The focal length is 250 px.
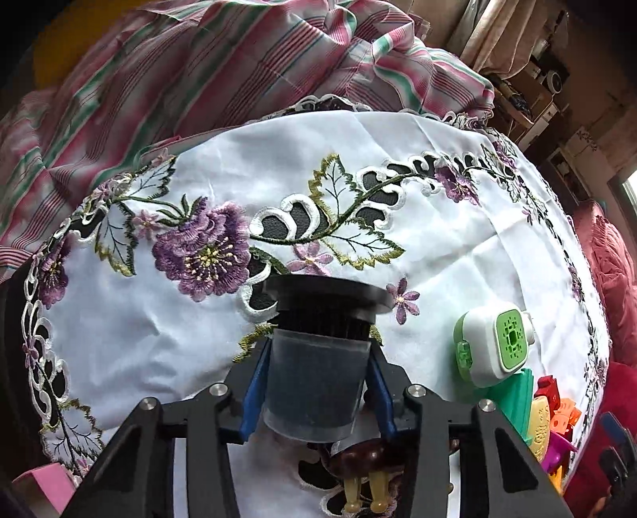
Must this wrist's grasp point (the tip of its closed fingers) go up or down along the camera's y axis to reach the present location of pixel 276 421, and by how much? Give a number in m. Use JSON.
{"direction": "down", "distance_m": 0.024}

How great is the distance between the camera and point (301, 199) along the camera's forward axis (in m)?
0.158

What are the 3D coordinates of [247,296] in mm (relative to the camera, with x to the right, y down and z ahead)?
(-38, 10, 130)

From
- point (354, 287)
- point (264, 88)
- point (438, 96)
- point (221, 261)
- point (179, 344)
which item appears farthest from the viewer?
point (438, 96)

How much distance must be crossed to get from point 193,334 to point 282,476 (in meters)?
0.091

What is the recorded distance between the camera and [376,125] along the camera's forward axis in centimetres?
20.4

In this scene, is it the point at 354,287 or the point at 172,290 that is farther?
the point at 172,290

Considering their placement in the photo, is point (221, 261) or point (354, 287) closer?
point (354, 287)

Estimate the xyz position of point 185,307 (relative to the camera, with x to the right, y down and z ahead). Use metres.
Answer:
(-0.072, 0.016, 0.120)

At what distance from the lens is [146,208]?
12.9 cm

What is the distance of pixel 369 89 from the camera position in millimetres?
213

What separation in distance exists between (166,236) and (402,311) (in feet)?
0.507

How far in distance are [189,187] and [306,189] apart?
0.082m

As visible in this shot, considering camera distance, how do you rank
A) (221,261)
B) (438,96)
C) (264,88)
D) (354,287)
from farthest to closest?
(438,96)
(264,88)
(221,261)
(354,287)

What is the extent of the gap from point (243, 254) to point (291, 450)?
11.3 cm

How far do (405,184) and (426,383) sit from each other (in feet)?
0.503

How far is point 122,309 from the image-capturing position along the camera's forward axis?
110 millimetres

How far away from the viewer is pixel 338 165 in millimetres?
174

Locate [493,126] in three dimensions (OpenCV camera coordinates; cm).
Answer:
(34.8, -29.7, 31.4)

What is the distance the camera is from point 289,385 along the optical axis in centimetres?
8.8

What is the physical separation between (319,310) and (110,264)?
0.444 feet

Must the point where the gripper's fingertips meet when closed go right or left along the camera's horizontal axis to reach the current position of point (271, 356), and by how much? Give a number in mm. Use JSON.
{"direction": "left", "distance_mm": 18}

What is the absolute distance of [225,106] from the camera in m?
0.211

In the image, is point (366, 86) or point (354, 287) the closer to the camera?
point (354, 287)

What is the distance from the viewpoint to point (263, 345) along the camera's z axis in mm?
105

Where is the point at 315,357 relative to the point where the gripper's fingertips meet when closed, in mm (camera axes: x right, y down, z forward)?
(0, -6, -44)

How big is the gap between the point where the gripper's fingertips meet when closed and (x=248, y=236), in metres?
0.073
